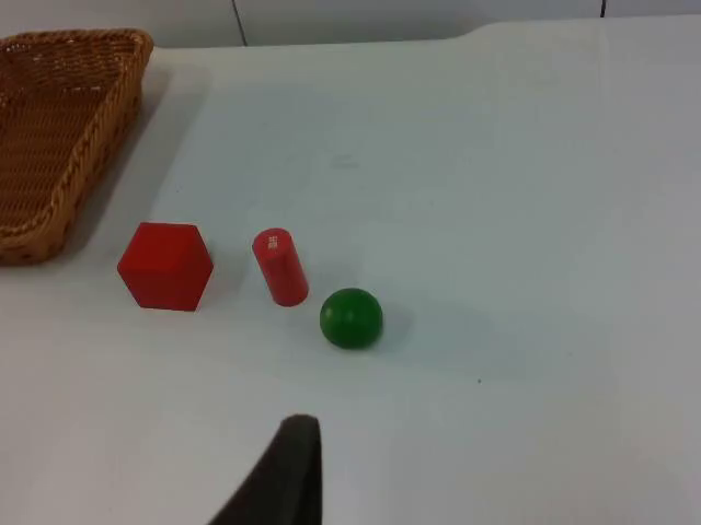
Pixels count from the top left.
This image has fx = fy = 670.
The surface at [297, 489] is at a depth of 88 millimetres.
The surface at [518, 333] is at a depth of 465 millimetres.
The surface at [328, 478] is at a depth of 415 millimetres.
The surface at [393, 374] is at a depth of 457 millimetres.
The surface at [625, 190] is at a depth of 539 millimetres.
The surface at [234, 328] is at a depth of 501 millimetres.
In camera coordinates, the surface at [320, 18] has a depth of 764 millimetres.
